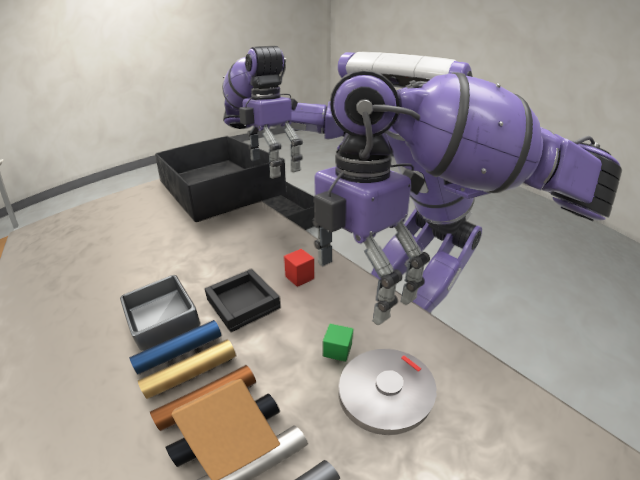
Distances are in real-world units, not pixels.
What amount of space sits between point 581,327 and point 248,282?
2044mm

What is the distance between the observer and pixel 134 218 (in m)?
1.025

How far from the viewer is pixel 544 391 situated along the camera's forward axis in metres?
0.461

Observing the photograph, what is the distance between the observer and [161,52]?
3.572 m

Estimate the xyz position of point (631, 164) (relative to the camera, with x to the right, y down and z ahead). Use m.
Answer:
(3.223, -0.781, 2.285)

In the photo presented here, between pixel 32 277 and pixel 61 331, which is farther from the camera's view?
pixel 32 277

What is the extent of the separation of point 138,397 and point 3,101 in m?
4.502

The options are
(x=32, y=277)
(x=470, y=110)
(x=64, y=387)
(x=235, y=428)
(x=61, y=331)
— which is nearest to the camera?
(x=470, y=110)

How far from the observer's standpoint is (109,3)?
279.8cm

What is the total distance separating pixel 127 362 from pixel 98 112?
4242 millimetres

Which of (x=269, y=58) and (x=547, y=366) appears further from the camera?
(x=547, y=366)

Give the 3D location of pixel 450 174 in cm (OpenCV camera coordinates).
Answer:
(13.5, -6.8, 32.0)

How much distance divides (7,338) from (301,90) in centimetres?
548.1

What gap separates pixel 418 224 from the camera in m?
1.257

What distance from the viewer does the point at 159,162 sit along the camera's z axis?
1207mm

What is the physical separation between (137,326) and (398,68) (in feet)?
2.602

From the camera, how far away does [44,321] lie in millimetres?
587

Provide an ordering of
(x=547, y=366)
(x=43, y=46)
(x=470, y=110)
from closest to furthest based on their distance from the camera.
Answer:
(x=470, y=110), (x=547, y=366), (x=43, y=46)

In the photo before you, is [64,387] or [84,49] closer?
[64,387]

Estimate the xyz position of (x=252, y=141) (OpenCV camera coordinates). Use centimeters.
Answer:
(-16.6, -24.2, 77.8)

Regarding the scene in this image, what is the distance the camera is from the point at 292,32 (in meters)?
4.606

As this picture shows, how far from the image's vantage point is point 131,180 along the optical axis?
3674mm

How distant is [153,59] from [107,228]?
3794mm
